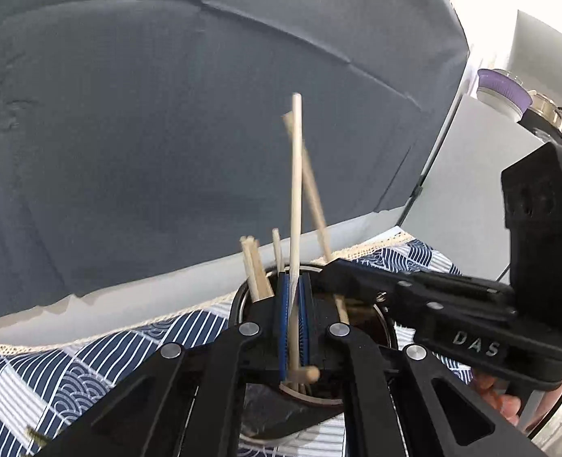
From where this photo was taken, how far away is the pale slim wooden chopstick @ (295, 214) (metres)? The pale slim wooden chopstick @ (295, 214) sits about 0.139 m away.
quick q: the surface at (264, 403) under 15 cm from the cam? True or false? true
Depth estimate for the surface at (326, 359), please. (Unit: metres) Depth: 0.069 m.
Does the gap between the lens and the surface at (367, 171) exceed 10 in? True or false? true
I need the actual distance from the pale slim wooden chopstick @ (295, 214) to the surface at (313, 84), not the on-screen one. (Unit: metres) Just about 0.203 m.
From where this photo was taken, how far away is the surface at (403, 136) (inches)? Roughly 19.3 in.
